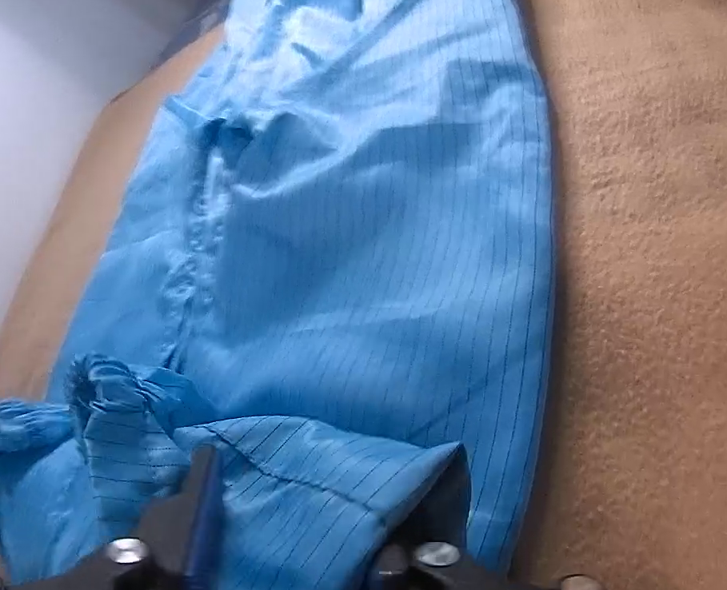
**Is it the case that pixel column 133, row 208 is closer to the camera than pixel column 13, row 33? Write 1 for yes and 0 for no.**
1

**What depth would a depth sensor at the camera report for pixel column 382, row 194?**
About 17.5 centimetres.

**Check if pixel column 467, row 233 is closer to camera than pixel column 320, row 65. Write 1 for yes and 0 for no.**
1

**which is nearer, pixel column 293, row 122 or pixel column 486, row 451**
Pixel column 486, row 451.

